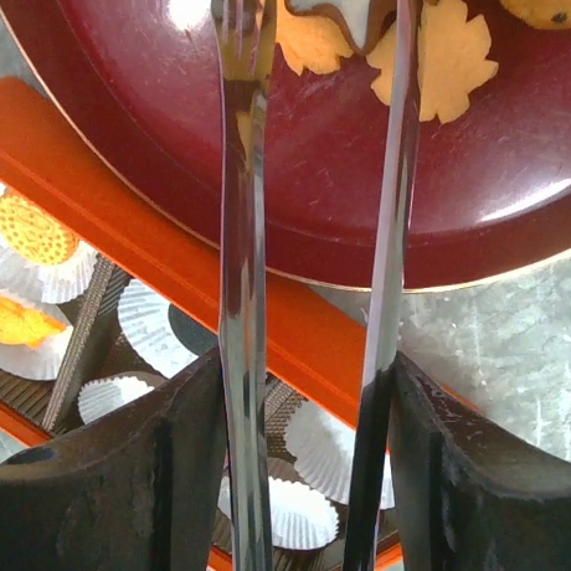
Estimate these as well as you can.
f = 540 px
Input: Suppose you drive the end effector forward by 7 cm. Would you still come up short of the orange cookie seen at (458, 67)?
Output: yes
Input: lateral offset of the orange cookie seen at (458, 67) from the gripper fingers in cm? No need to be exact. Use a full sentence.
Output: I need to move sideways to line up with the orange cookie seen at (458, 67), and the move is 5 cm right.
